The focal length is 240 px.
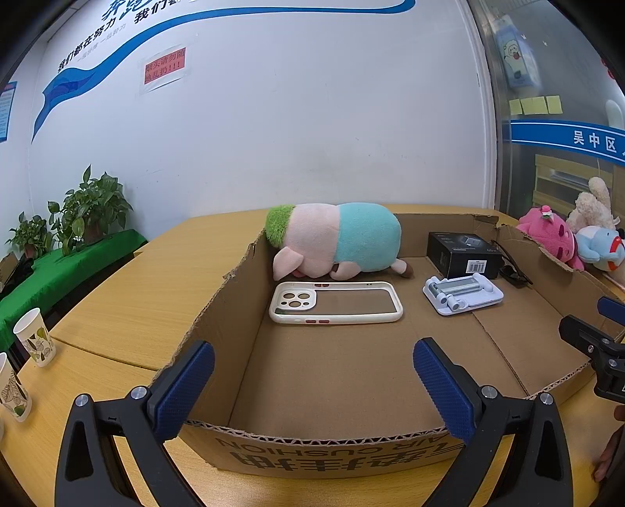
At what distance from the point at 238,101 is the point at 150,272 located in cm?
71.5

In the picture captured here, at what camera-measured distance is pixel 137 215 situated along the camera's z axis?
35.40 inches

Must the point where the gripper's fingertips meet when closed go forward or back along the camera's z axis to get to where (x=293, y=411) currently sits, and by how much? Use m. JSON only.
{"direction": "forward", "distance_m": 0.027}

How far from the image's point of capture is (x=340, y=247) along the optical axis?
29.6 centimetres

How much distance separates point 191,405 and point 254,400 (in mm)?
102

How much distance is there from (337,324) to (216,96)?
950mm

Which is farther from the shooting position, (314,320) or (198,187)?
(198,187)

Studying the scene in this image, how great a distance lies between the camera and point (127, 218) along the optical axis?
0.903 meters

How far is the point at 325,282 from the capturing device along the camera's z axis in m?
0.324

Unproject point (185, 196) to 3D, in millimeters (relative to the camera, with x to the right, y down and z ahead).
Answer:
(-539, -310, 873)

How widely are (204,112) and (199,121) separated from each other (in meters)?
0.041

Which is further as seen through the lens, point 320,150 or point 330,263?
point 320,150

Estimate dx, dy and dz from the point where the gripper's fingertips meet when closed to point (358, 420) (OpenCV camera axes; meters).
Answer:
(0.033, 0.075, 0.016)

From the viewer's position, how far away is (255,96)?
706 millimetres

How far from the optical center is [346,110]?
0.737 meters

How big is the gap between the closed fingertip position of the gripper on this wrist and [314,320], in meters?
0.118

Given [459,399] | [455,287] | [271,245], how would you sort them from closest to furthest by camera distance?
[459,399]
[455,287]
[271,245]

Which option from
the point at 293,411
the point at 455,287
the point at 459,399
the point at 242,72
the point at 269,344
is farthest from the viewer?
the point at 242,72

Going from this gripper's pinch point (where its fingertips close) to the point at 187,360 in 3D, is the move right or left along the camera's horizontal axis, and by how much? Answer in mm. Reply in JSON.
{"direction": "left", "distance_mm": 53}

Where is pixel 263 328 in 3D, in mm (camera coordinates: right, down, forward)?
(-54, 64, 251)

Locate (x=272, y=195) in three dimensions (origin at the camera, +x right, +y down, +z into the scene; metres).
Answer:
(-0.158, -0.286, 0.882)

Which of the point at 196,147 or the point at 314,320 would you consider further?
the point at 196,147

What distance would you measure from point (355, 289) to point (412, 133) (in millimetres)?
795

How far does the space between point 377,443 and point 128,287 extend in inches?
19.22

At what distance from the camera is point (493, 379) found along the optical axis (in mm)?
152

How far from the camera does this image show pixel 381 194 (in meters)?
0.876

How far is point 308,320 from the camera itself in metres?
0.247
